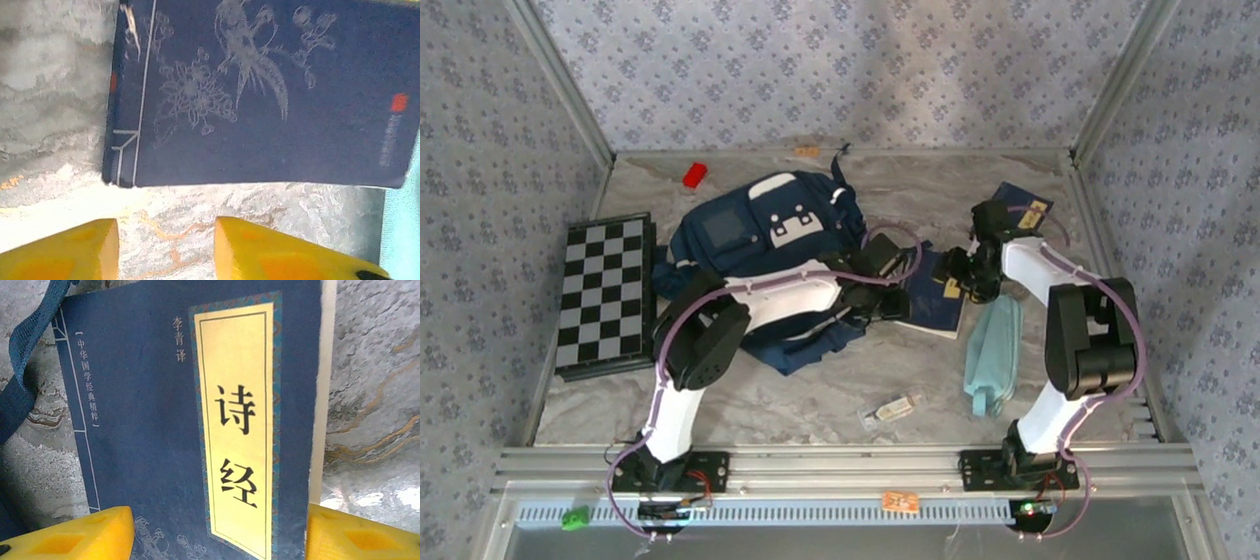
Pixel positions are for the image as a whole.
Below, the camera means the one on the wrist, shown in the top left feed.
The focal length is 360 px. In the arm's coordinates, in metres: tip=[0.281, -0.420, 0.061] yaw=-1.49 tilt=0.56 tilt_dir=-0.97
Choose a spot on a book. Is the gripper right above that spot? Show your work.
Book: at (264, 39)
Spot straight below the gripper: (116, 188)
Error right in the image: about 0.055 m
Error up in the image: about 0.051 m
Image right, in the arm's axes = (cos(yaw), sin(yaw)) = (cos(-1.49), sin(-1.49)) = (0.081, -0.997)
Image up, in the arm's axes = (-sin(yaw), cos(yaw)) = (0.997, 0.081)
Move = error right * image right + error up * image up = 0.055 * (0.081, -0.997) + 0.051 * (0.997, 0.081) = (0.055, -0.051) m
Goal = tip + move = (0.281, -0.420) + (0.055, -0.051) = (0.336, -0.471) m
Length of the move = sqrt(0.055^2 + (-0.051)^2) = 0.075 m
Lined up (within 0.02 m)? 0.075 >= 0.02, so no
